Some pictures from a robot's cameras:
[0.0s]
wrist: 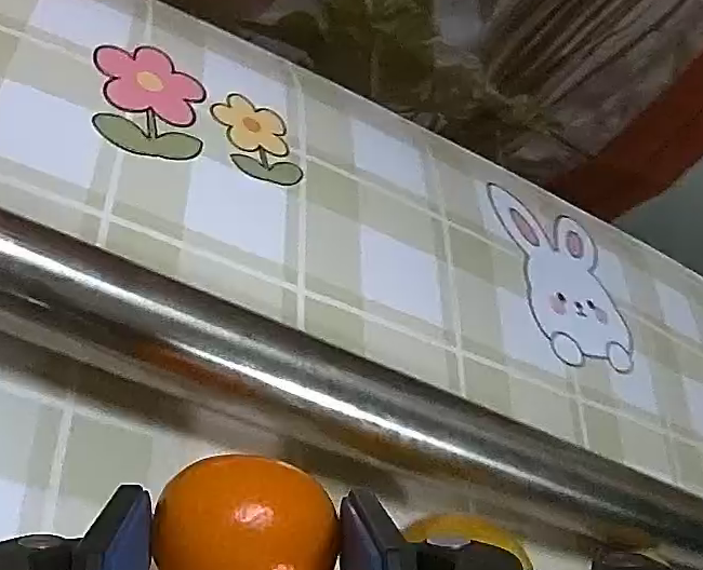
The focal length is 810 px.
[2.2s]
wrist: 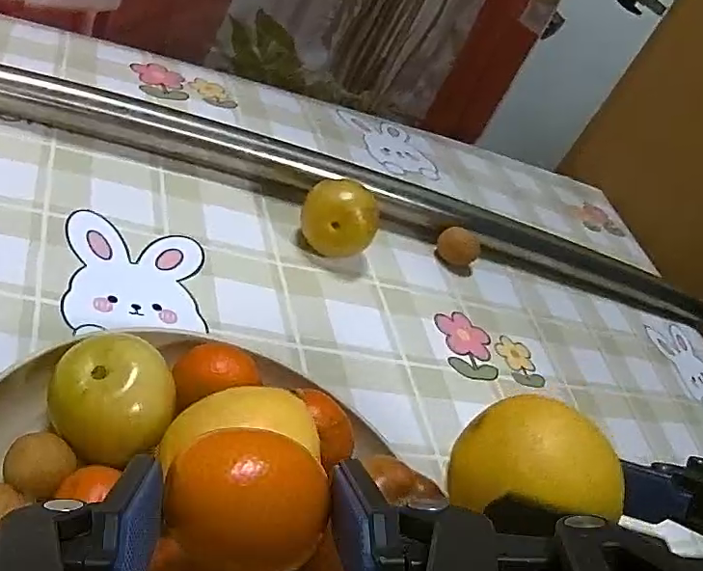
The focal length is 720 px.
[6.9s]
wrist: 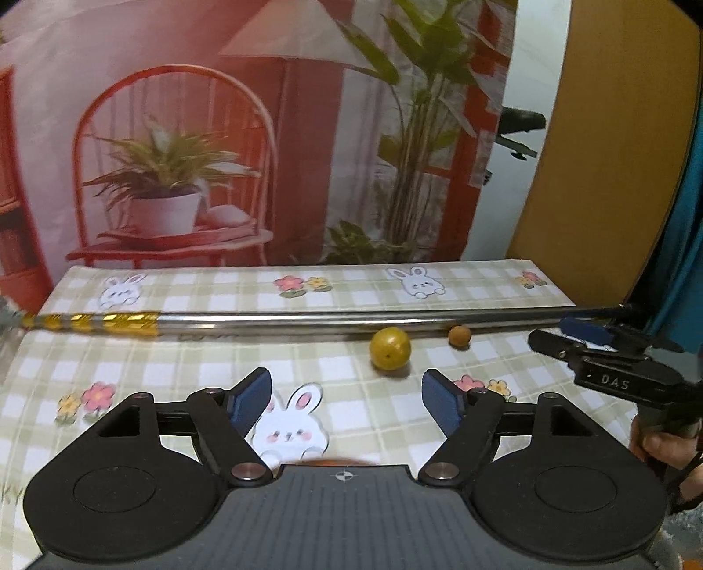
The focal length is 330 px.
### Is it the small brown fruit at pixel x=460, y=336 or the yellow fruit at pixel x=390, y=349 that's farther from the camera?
the small brown fruit

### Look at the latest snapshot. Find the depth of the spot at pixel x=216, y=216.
57 cm

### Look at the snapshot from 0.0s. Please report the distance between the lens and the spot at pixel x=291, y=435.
20 cm

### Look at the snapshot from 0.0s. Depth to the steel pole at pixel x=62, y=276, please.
17 cm

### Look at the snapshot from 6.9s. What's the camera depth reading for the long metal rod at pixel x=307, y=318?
36 cm

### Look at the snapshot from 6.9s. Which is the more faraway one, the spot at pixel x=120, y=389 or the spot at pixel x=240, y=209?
the spot at pixel x=240, y=209

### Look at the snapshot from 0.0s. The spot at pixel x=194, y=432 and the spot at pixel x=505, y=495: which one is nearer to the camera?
the spot at pixel x=194, y=432

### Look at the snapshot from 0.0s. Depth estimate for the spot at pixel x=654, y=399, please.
34 cm

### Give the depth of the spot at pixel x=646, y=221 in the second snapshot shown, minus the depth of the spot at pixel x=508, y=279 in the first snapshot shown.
43 cm

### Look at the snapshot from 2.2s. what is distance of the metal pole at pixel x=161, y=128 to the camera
39 cm

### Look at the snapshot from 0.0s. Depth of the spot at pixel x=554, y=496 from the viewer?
23 cm

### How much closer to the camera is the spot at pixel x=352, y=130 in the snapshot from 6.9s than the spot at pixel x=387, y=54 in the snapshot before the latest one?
23 cm

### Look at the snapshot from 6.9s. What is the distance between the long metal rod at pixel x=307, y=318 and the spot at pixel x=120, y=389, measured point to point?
22 cm

